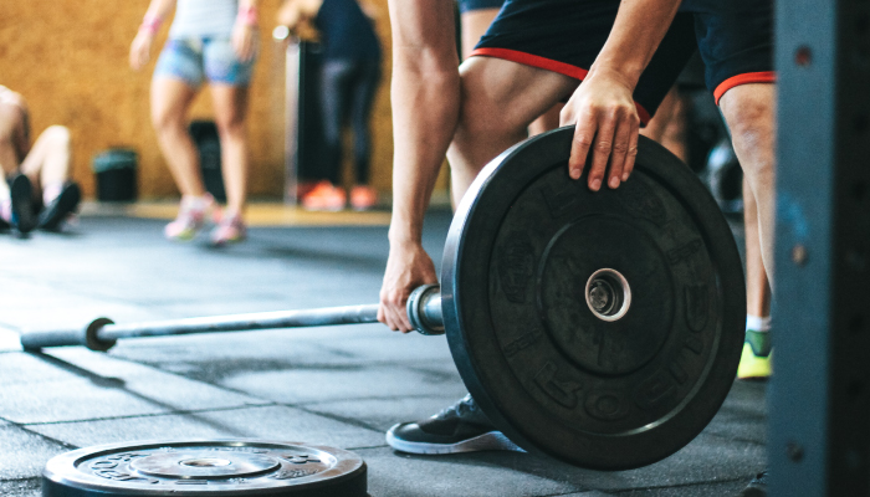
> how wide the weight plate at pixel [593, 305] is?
0.44m wide.
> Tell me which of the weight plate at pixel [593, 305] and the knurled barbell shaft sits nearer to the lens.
I'd say the weight plate.
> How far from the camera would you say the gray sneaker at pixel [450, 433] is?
2.64m.
